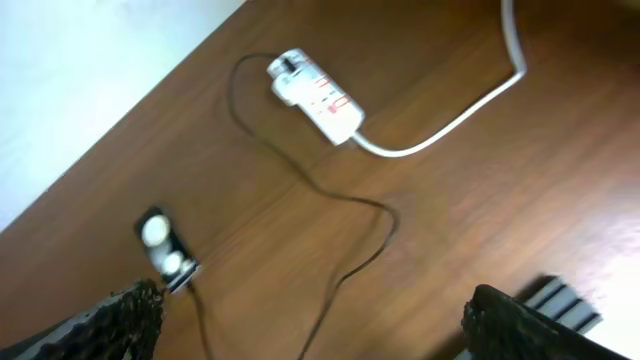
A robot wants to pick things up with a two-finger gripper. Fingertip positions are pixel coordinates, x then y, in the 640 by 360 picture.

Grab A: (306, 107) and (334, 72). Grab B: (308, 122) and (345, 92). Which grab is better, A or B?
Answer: B

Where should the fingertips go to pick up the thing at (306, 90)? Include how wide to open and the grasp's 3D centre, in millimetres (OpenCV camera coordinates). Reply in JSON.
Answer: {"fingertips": [[305, 116], [337, 84]], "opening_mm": 78, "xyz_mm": [7, -134, 554]}

